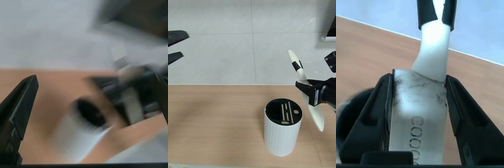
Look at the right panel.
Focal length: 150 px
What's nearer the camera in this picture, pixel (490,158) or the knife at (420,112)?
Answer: Pixel (490,158).
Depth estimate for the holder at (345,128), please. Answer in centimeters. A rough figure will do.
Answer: About 23 centimeters.
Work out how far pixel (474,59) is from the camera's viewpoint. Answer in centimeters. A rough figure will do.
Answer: About 66 centimeters.
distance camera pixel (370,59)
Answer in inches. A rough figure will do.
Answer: About 25 inches.
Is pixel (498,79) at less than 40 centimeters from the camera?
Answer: No.
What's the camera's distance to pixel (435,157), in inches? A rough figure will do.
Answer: About 5 inches.
